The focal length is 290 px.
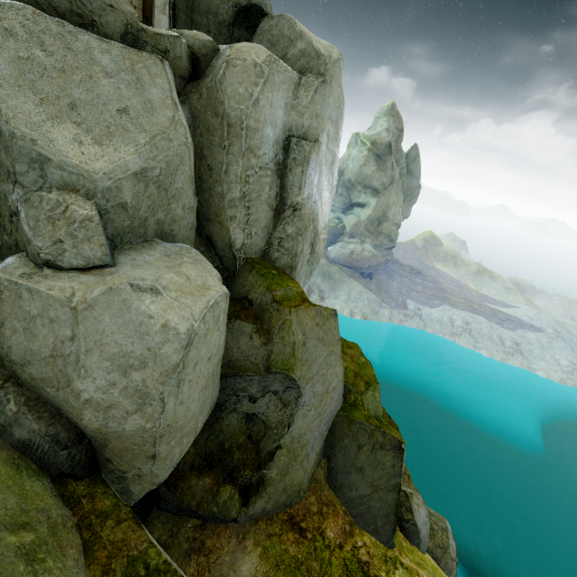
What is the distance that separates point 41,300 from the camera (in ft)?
17.4

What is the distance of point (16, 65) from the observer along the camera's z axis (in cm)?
527

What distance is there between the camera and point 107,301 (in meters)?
5.46

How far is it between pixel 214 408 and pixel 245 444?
1.67m

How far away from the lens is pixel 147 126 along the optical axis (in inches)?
264

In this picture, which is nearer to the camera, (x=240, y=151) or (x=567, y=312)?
(x=240, y=151)

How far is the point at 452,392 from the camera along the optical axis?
38312 mm

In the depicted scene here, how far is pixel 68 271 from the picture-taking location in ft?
18.3

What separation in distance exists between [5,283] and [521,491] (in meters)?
48.6

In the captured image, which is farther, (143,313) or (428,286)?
(428,286)

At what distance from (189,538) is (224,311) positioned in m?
7.24

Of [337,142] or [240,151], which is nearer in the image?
[240,151]

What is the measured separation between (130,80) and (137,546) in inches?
386

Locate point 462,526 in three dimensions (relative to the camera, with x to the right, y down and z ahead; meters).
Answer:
(18.55, 25.39, 30.83)

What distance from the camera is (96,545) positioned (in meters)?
5.25

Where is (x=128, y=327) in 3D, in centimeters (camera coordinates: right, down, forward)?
(-305, 75, 550)

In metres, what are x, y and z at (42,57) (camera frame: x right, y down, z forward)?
(-4.75, -4.47, 5.57)

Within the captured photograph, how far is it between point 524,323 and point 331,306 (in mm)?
35032

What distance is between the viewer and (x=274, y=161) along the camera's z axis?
34.7ft

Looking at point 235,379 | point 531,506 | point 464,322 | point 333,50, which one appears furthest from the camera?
point 464,322

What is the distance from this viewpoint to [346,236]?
52406mm

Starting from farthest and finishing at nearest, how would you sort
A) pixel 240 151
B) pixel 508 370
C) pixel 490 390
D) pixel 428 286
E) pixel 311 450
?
pixel 428 286 > pixel 508 370 > pixel 490 390 > pixel 311 450 > pixel 240 151

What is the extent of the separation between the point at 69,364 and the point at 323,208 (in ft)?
38.4
